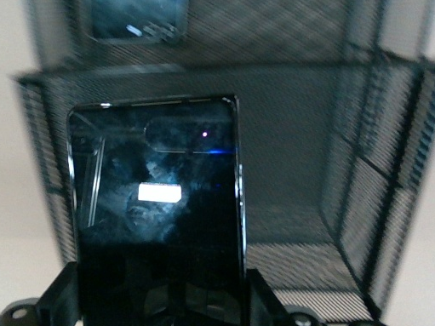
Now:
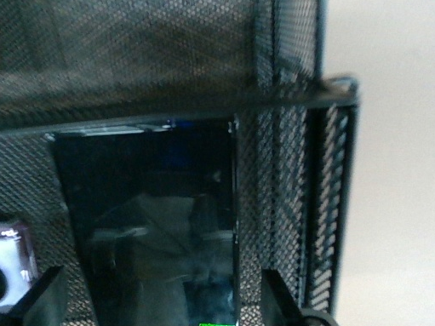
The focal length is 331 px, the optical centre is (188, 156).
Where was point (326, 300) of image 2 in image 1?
[407, 203]
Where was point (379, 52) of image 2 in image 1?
out of view
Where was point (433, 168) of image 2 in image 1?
out of view
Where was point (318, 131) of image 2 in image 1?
[418, 88]
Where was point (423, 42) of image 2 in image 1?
out of view
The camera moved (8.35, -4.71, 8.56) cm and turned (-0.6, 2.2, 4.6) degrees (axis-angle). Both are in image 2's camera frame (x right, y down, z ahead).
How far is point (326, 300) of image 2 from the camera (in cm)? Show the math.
Match in image 1: (407, 203)
Lens distortion: small
Corrected for the turn = (407, 203) rotated by (0.6, -2.2, -4.6) degrees = (392, 182)
Parallax in y = 182 - 300 = -118 px
Pixels from centre = 182 - 156 = 26 px
Depth = (focal length * move down - pixels from centre * move ahead) / parallax = (331 * (-4.71) - 26 * 8.56) / (-118) = (-1559.01 - 222.56) / (-118) = -1781.57 / (-118) = 15.1 cm
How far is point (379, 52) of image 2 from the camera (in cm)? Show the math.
Match in image 1: out of view, so can't triangulate
Depth ≈ 24.7 cm
